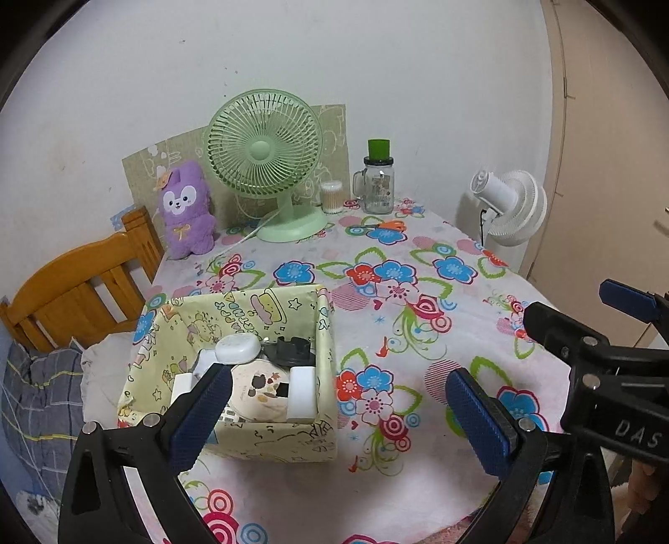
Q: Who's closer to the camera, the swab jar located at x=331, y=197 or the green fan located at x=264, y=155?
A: the green fan
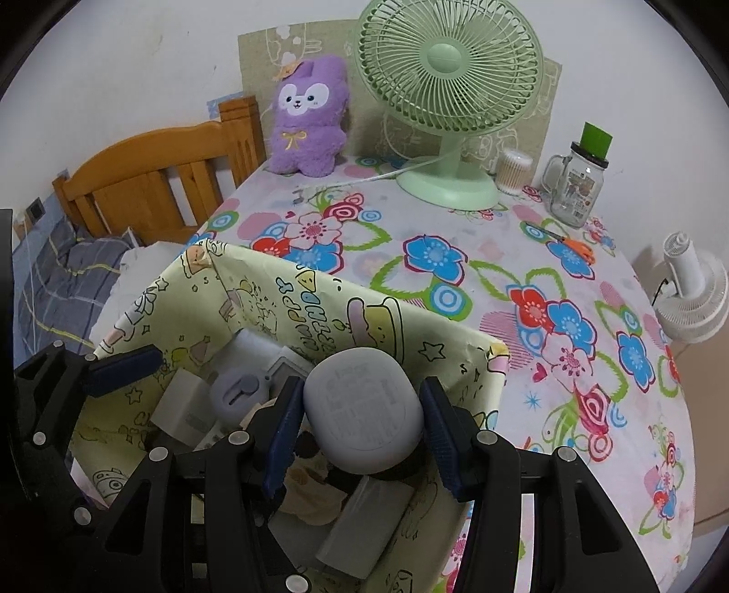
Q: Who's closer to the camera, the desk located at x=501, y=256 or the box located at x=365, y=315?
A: the box
